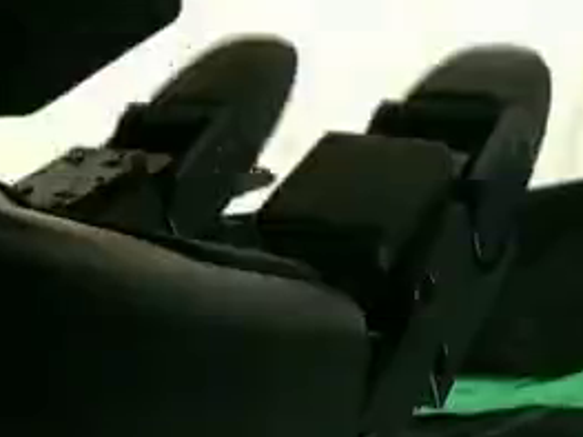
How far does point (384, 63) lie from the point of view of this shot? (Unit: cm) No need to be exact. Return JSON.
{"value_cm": 43}
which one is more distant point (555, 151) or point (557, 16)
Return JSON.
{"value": "point (555, 151)"}
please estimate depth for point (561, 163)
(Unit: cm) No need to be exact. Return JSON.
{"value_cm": 57}
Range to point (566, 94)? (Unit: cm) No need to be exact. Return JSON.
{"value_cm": 47}
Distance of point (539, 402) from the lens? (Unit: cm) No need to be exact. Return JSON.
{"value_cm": 97}
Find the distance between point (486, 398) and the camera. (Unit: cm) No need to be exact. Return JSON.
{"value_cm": 95}
